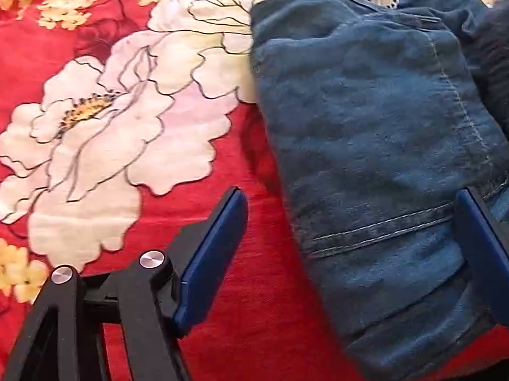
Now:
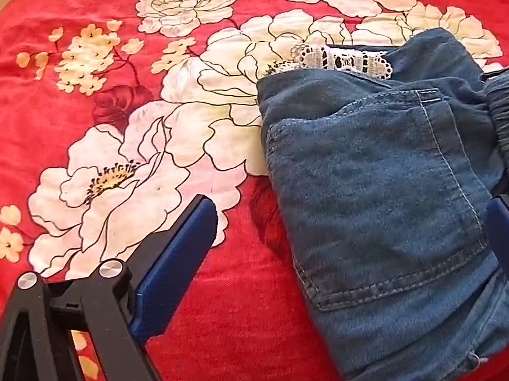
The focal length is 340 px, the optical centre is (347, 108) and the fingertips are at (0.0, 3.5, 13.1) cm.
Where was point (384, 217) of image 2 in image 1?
[382, 142]
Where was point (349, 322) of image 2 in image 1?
[343, 273]
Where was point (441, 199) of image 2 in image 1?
[447, 127]
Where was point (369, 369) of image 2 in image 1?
[371, 331]
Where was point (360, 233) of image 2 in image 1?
[355, 160]
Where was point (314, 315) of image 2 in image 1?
[306, 264]
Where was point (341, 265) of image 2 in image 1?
[330, 201]
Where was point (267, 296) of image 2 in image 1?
[257, 241]
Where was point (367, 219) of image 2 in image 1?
[362, 143]
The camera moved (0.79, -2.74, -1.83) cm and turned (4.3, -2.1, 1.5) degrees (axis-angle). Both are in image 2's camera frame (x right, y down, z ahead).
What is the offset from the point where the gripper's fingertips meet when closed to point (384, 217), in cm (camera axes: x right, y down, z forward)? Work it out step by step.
Same point in image 1: (382, 142)
Lens distortion: too large to triangulate
Estimated depth ≈ 14.4 cm
Right of the camera ≈ 1.6 cm
Down from the camera ≈ 4.8 cm
Offset = (right, down, depth) − fingertips = (1.6, 4.8, 14.4) − (0.0, 3.5, 13.1) = (1.6, 1.3, 1.3) cm
Would closing now pinch that exact spot? maybe
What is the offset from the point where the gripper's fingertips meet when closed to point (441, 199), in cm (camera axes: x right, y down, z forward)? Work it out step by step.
Same point in image 1: (447, 127)
Lens distortion: too large to triangulate
Estimated depth ≈ 15.1 cm
Right of the camera ≈ 4.4 cm
Down from the camera ≈ 4.3 cm
Offset = (right, down, depth) − fingertips = (4.4, 4.3, 15.1) − (0.0, 3.5, 13.1) = (4.4, 0.8, 2.0) cm
Would closing now pinch that exact spot? no
